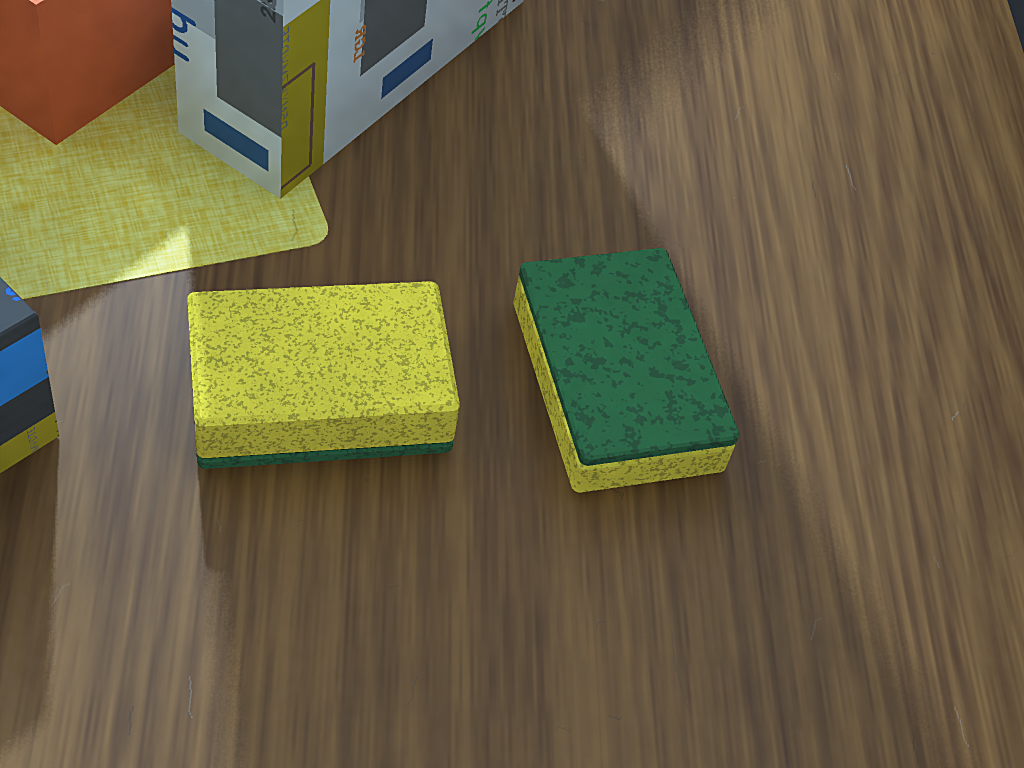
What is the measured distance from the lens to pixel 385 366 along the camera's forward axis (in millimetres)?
583

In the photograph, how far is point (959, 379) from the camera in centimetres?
65.3

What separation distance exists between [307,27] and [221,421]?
15.7 centimetres

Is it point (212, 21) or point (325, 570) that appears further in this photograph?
point (212, 21)

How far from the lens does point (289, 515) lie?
0.574 metres

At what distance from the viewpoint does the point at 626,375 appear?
0.601m

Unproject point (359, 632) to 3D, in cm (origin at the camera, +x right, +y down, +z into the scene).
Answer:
(-5.3, 8.6, 55.0)

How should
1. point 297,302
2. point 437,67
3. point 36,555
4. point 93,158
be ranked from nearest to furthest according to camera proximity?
point 36,555
point 297,302
point 93,158
point 437,67

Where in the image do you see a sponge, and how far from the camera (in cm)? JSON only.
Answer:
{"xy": [320, 374], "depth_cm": 57.7}

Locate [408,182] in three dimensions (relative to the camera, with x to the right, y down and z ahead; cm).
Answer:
(-4.4, -8.6, 68.1)

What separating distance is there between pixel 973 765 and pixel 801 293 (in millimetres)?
212

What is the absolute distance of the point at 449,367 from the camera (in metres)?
0.586

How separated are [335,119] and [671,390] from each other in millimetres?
187

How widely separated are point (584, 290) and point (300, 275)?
4.55 inches

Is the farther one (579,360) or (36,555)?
(579,360)

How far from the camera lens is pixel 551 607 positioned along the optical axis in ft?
1.855

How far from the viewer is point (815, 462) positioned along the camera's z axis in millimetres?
618

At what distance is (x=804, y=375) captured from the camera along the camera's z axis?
64.4cm
